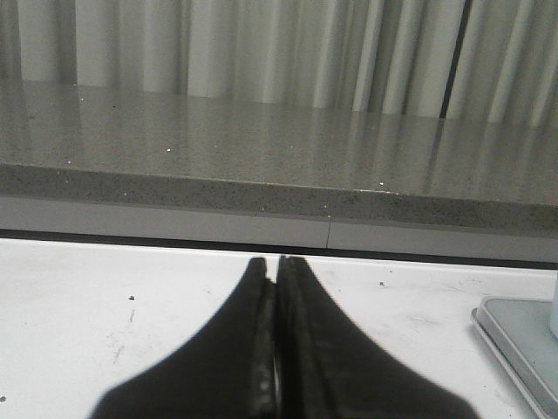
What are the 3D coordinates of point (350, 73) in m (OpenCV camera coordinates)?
(0.186, -0.303, 1.117)

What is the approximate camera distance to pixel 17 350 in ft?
1.17

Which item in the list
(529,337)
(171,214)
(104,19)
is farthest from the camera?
(104,19)

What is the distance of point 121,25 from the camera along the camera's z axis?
103.0cm

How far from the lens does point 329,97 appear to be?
1117 mm

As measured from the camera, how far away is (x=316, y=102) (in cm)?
112.4

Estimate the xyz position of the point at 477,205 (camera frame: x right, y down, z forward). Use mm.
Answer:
(248, 19, 540)

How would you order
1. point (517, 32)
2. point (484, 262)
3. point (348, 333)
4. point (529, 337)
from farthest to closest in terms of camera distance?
point (517, 32) > point (484, 262) > point (529, 337) > point (348, 333)

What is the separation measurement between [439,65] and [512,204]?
2.215 ft

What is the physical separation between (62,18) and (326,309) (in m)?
1.15

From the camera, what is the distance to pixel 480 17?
3.557ft

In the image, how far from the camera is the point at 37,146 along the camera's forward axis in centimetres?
57.4

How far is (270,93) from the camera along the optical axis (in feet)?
3.60

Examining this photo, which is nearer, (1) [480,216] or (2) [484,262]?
(1) [480,216]

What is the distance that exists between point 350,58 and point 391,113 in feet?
0.58

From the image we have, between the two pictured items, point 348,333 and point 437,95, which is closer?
point 348,333

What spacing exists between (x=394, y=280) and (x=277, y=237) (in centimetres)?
15.5

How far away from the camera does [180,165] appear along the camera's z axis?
55.6 centimetres

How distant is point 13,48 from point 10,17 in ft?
0.23

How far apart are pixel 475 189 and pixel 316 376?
0.57m

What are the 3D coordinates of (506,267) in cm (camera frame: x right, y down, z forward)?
(31.7, 10.8, 60.1)

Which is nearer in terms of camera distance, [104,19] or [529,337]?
[529,337]

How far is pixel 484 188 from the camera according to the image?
584mm
